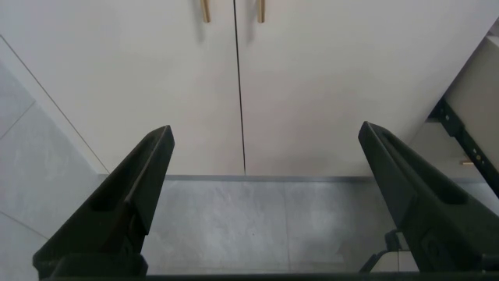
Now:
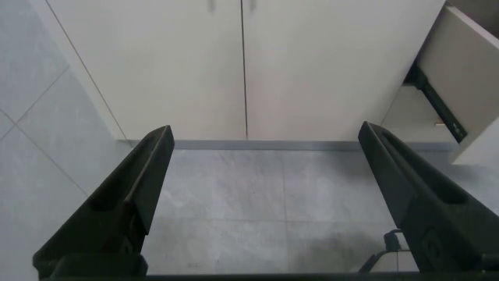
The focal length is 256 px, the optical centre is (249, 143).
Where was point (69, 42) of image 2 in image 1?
[31, 77]
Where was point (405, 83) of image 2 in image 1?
[429, 119]
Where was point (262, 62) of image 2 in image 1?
[261, 97]
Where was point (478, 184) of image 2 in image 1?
out of view
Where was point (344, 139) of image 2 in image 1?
[354, 174]
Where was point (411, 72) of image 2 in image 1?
[438, 107]
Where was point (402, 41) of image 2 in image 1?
[430, 75]
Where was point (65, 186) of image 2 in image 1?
[32, 242]
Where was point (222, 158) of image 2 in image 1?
[218, 191]
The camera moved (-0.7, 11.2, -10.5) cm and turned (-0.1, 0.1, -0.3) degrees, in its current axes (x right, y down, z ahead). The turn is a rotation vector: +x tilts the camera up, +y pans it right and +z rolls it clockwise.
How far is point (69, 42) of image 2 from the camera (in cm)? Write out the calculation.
Same point in image 1: (31, 77)
Lens distortion: small
With the camera's turn undone = (31, 77) rotated by (0.1, -0.1, 0.3) degrees = (30, 75)
Parallax in x = 30 - 69 = -39 px
Pixels from centre = 30 - 249 = -219 px
Depth = (focal length × move right - pixels from centre × move ahead) / parallax = (256 × (-0.7) - (-219) × (-10.5)) / (-39) = (-179.2 - 2299.5) / (-39) = -2478.7 / (-39) = 63.6 cm
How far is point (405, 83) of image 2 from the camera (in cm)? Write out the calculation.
Same point in image 1: (429, 119)
Lens distortion: small
With the camera's turn undone = (429, 119) rotated by (0.1, -0.1, 0.3) degrees = (428, 120)
Parallax in y = 120 - 83 = 37 px
Pixels from centre = 120 - 143 = -23 px
Depth = (focal length × move down - pixels from centre × move ahead) / parallax = (256 × 11.2 - (-23) × (-10.5)) / 37 = (2867.2 - 241.5) / 37 = 2625.7 / 37 = 71.0 cm
